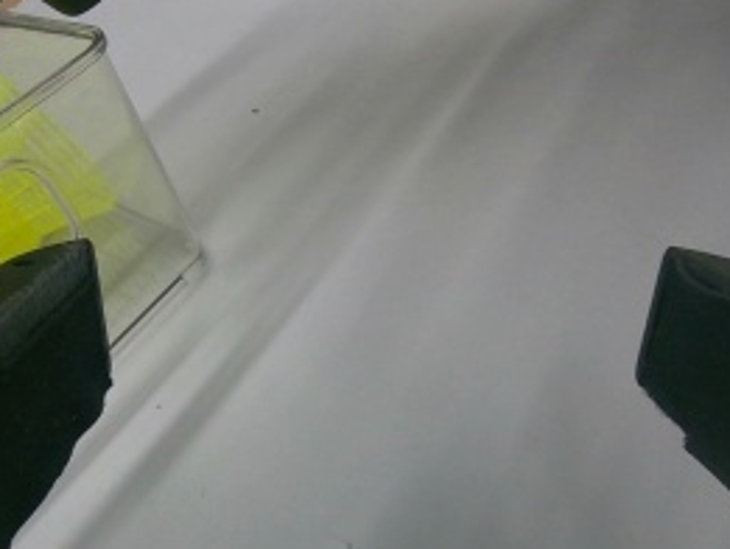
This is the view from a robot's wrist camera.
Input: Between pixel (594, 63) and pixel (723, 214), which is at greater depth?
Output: pixel (594, 63)
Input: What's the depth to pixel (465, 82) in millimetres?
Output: 247 millimetres
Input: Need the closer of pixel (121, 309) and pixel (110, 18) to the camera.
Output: pixel (121, 309)
